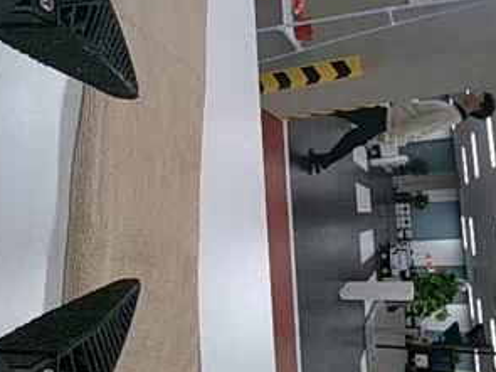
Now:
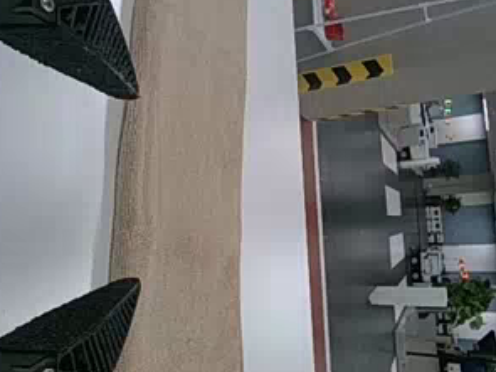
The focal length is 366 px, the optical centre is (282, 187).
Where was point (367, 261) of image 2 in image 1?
[337, 258]
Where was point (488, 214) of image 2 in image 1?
[454, 210]
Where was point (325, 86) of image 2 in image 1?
[294, 86]
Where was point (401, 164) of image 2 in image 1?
[371, 162]
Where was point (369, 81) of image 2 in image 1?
[337, 81]
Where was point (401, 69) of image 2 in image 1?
[370, 70]
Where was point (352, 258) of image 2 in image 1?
[322, 255]
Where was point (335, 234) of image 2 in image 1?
[306, 232]
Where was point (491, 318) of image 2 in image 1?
[455, 310]
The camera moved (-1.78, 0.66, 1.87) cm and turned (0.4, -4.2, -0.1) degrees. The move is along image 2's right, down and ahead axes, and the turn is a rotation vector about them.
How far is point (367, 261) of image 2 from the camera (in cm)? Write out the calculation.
In image 1: (337, 258)
Lens distortion: small
Without the rotation = (337, 258) rotated by (-0.4, 4.2, 0.1) degrees = (365, 262)
Shift in x = 365 - 367 = -2 px, too small to triangulate
Estimated depth ≈ 472.3 cm
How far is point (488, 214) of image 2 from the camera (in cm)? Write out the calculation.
In image 1: (454, 210)
Lens distortion: small
Without the rotation = (454, 210) rotated by (-0.4, 4.2, 0.1) degrees = (488, 214)
Shift in x = 488 - 488 = 0 px, too small to triangulate
Estimated depth ≈ 1238.9 cm
